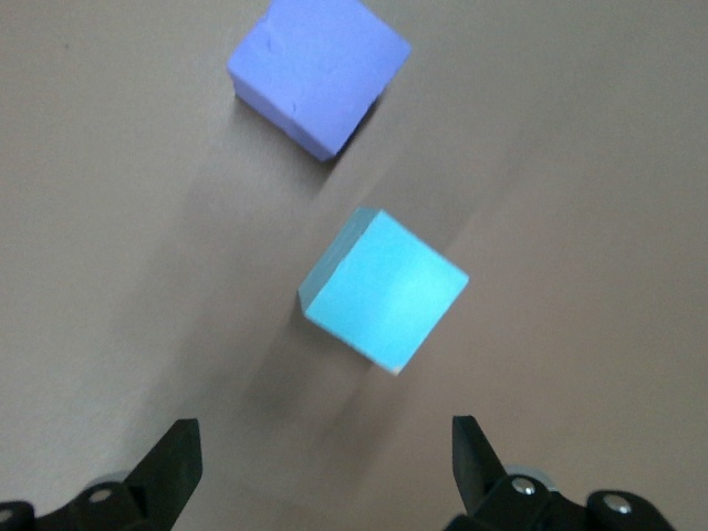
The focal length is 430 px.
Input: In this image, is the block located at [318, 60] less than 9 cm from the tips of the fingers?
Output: no
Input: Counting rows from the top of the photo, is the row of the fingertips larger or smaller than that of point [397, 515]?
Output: smaller
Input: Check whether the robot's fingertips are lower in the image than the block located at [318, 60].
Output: yes
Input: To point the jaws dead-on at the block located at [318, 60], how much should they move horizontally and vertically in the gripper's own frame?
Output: 0.5 cm left; 14.6 cm up
